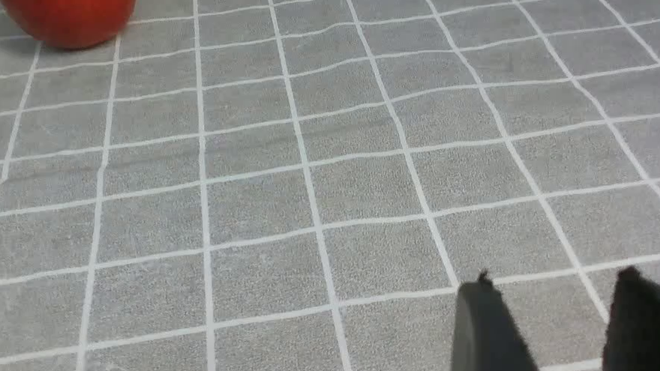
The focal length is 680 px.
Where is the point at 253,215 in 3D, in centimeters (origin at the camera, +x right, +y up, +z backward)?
(-3.4, -1.3, -30.2)

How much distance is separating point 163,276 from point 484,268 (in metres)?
0.130

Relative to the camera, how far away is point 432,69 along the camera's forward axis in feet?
1.216

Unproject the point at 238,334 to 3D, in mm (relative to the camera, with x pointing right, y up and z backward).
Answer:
(-34, -56, -257)

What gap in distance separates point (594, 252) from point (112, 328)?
0.191 meters

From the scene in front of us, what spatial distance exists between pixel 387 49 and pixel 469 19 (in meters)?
0.056

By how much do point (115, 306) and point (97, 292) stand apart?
12 mm

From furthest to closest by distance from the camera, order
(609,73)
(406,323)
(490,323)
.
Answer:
(609,73) > (406,323) > (490,323)

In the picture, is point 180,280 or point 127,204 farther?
point 127,204

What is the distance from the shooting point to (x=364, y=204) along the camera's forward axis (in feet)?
0.987

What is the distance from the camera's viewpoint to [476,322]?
0.098 meters

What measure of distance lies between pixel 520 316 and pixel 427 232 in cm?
5.1

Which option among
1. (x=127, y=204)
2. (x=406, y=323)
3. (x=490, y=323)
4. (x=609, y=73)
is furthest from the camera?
(x=609, y=73)

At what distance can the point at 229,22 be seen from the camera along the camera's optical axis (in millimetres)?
420

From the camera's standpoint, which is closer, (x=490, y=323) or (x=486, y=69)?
(x=490, y=323)

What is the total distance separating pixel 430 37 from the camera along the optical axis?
393mm

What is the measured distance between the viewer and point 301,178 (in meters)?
0.315

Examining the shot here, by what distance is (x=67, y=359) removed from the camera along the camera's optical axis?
25.3 cm

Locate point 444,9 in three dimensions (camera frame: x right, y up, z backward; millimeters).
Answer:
(69, 107, -414)

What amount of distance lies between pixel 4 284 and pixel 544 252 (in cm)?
22.1

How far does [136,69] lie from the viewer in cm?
39.0

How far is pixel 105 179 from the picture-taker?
0.320m

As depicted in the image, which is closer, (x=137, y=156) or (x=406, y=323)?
(x=406, y=323)
